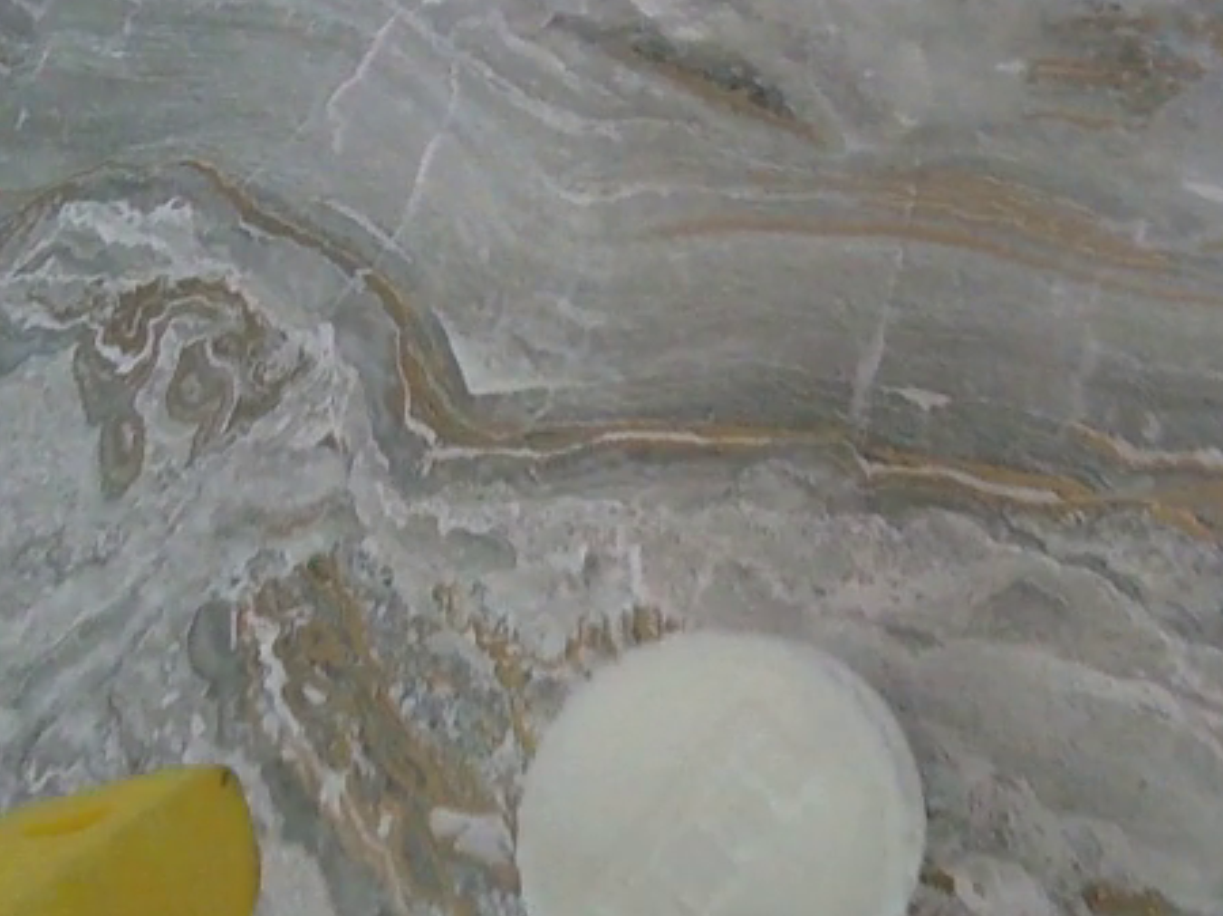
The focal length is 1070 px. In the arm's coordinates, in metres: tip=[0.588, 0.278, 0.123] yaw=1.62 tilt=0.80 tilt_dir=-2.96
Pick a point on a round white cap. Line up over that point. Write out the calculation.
Round white cap: at (721, 835)
Where the gripper would land: (785, 805)
Gap right in the picture ≈ -0.006 m
Gap up in the picture ≈ -0.003 m
Picture right, in the arm's axes = (cos(yaw), sin(yaw)) = (cos(1.62), sin(1.62)) = (-0.049, 0.999)
Picture up, in the arm's axes = (-sin(yaw), cos(yaw)) = (-0.999, -0.049)
Move = gap right × picture right + gap up × picture up = -0.006 × (-0.049, 0.999) + (-0.003) × (-0.999, -0.049) = (0.003, -0.006) m
Goal = tip + move = (0.588, 0.278) + (0.003, -0.006) = (0.591, 0.272) m
Length of the move = √(0.003² + (-0.006)²) = 0.007 m
Already lined up (within 0.02 m)? 0.007 < 0.02, so yes
